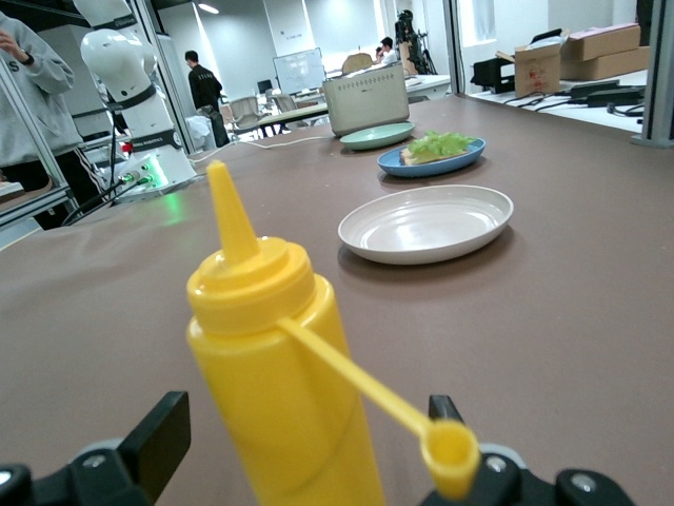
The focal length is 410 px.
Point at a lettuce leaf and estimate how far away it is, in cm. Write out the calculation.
Location: (434, 147)
Endpoints: (410, 150), (466, 137)
Span in pixels = √((466 - 410)² + (150 - 137)²) = 57 px
True span ≈ 10.5 cm
Depth = focal length × true span / span in pixels = 410 × 10.5 / 57 = 75.5 cm
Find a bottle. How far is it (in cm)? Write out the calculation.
Location: (293, 415)
Endpoints: (196, 359), (340, 322)
Span in pixels = √((340 - 196)² + (359 - 322)²) = 149 px
True span ≈ 4.4 cm
Depth = focal length × true span / span in pixels = 410 × 4.4 / 149 = 12.1 cm
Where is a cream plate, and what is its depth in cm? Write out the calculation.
Location: (432, 224)
Endpoints: (343, 240), (511, 209)
Span in pixels = √((511 - 343)² + (240 - 209)²) = 171 px
True span ≈ 19.0 cm
Depth = focal length × true span / span in pixels = 410 × 19.0 / 171 = 45.6 cm
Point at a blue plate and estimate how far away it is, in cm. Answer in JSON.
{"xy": [450, 166], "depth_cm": 67.8}
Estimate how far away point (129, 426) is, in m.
0.289
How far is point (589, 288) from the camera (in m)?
0.322
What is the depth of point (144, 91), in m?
1.036
